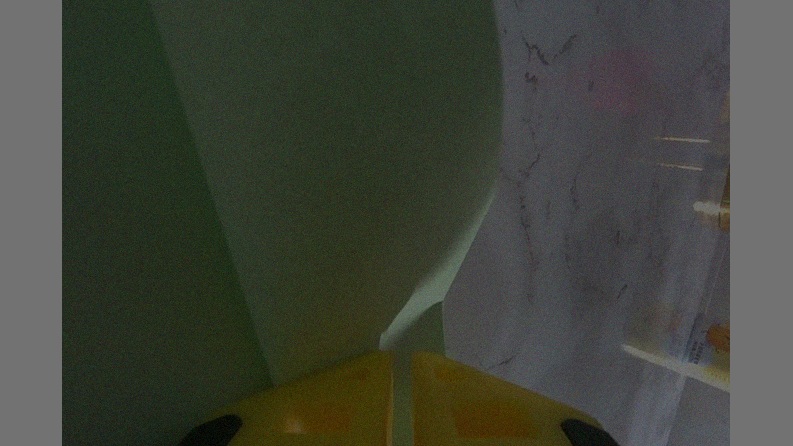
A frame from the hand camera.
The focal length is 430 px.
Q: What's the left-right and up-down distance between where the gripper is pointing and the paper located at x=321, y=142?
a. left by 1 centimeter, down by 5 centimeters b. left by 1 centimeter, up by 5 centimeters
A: b.
